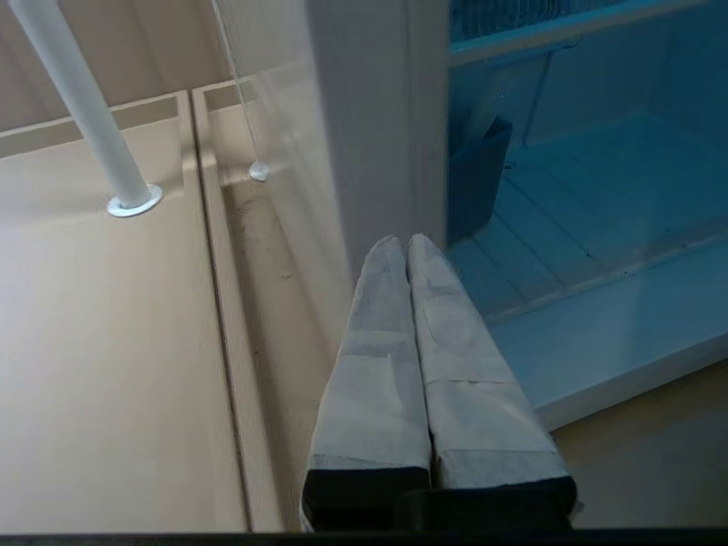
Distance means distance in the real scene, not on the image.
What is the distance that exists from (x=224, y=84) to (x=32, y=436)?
504mm

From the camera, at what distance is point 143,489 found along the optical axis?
1.029ft

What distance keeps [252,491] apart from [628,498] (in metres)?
0.21

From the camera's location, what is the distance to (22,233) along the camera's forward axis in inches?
21.83

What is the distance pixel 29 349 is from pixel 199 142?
0.32 m

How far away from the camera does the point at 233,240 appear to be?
1.596 ft

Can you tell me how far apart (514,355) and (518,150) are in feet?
0.71

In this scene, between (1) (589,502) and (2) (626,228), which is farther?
(2) (626,228)

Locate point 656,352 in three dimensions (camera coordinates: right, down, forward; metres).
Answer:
(0.171, 0.046, 0.287)

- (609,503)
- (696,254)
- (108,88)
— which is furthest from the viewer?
(108,88)

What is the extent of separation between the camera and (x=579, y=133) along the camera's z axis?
1.453ft

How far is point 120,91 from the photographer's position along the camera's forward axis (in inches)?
25.69

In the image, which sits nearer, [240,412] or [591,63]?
[240,412]

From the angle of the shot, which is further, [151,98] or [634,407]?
[151,98]

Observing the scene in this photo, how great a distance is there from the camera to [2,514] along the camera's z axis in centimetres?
31.2

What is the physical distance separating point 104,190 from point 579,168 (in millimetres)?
524

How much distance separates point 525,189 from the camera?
15.72 inches

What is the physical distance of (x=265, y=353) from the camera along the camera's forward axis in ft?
1.26

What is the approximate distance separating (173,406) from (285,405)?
0.08 metres

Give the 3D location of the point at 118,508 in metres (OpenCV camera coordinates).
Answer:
(-0.154, 0.148, 0.307)

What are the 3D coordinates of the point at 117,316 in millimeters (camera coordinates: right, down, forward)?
(-219, 39, 437)

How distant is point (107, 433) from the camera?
13.71 inches

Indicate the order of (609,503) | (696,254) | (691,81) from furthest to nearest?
1. (691,81)
2. (696,254)
3. (609,503)
